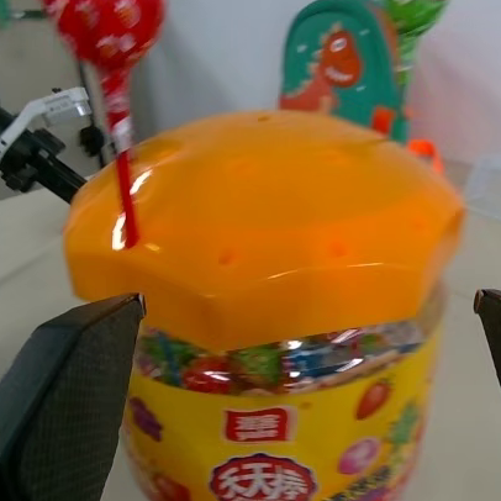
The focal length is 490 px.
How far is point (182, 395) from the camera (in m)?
0.145
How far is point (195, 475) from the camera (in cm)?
16.2
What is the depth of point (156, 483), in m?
0.177
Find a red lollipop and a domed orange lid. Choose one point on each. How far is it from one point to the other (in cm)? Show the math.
Red lollipop: at (109, 19), depth ≈ 10.8 cm
Domed orange lid: at (290, 225), depth ≈ 12.8 cm
Gap in the image plane ≈ 6.1 cm
Depth gap = 12.8 - 10.8 = 2.0 cm
Total distance = √(gap in the image plane² + depth gap²) = √(6.1² + 2.0²) = 6.4 cm
